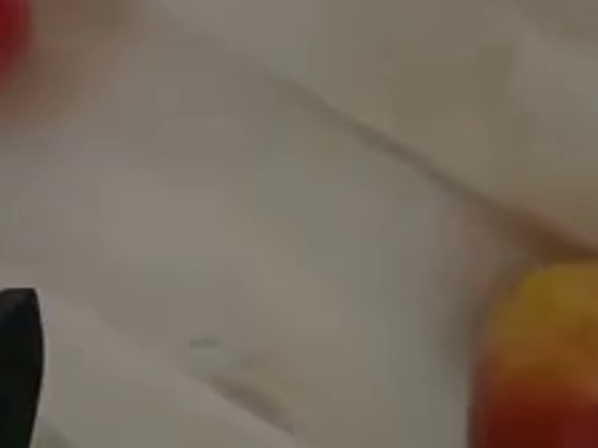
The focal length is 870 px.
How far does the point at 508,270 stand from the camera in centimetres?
24.6

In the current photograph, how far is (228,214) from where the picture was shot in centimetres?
25.1

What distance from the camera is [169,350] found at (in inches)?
10.43

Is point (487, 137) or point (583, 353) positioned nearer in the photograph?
point (583, 353)

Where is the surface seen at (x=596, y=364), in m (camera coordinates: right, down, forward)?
(0.059, 0.028, 0.176)

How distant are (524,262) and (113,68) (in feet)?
0.418

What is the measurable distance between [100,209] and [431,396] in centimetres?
11.2

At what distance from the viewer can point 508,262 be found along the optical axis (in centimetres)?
24.6

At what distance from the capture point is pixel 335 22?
232 millimetres

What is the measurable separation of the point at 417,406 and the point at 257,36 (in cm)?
11.8

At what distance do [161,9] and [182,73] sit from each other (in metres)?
0.018

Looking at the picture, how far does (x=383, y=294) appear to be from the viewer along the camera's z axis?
0.829 feet

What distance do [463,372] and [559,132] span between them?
7.5cm

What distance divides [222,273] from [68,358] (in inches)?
2.27

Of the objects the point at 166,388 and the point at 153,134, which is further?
the point at 166,388

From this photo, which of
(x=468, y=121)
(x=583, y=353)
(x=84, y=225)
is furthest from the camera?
(x=84, y=225)

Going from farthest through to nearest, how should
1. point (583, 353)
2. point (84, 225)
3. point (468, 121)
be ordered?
point (84, 225) → point (468, 121) → point (583, 353)

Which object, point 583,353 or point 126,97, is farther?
point 126,97

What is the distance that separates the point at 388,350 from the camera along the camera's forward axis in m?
0.257

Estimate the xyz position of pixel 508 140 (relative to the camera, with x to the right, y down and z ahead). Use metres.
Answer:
(0.057, -0.023, 0.236)

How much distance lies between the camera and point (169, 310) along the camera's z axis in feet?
0.857

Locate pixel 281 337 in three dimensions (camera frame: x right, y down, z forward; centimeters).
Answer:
(-0.5, 3.3, 26.0)

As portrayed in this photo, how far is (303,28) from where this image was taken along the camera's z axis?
0.765 ft
